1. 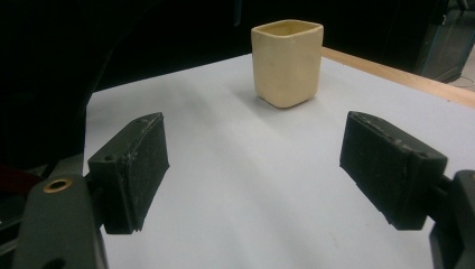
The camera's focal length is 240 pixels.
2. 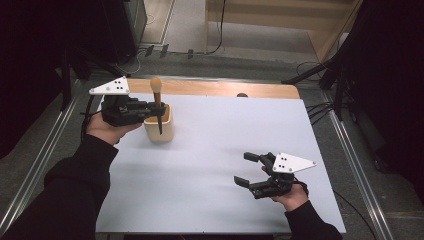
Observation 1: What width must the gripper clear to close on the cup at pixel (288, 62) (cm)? About 9.9 cm, judging by the image.
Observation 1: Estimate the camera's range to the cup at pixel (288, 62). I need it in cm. It's 32.8 cm away.
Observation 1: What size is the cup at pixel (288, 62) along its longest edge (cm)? 14.1 cm, roughly.
